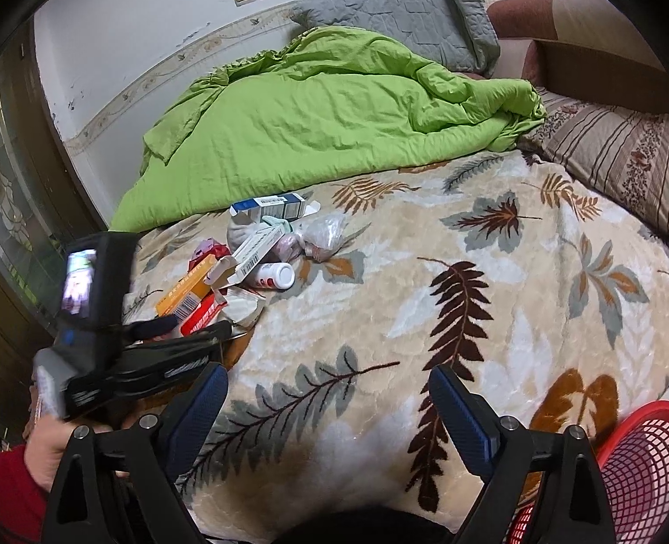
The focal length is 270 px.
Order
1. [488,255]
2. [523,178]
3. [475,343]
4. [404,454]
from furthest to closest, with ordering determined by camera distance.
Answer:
[523,178] → [488,255] → [475,343] → [404,454]

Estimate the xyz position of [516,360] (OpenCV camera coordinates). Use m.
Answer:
(0.171, 0.079, 0.200)

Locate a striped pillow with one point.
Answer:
[617,153]

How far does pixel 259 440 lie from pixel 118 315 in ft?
0.50

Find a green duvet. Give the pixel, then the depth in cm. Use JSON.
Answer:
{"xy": [324, 114], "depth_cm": 56.4}

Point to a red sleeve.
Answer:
(15, 490)

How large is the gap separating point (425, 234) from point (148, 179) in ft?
2.25

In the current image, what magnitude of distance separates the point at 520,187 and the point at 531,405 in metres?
0.42

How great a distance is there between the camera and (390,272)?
1.020 ft

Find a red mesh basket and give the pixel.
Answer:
[640, 460]

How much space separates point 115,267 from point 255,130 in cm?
54.5

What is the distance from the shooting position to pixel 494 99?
0.44 metres

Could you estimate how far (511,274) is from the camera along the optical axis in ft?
0.90

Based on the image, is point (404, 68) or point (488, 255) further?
point (404, 68)

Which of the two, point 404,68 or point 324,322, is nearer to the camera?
point 324,322

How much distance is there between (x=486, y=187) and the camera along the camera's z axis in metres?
0.43

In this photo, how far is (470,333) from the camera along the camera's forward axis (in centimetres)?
23.1

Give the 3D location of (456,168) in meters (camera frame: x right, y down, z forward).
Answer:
(0.259, -0.223, 0.500)

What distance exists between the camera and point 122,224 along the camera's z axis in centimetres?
56.1

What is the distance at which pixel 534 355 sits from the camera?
7.79 inches

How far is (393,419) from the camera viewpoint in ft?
0.63
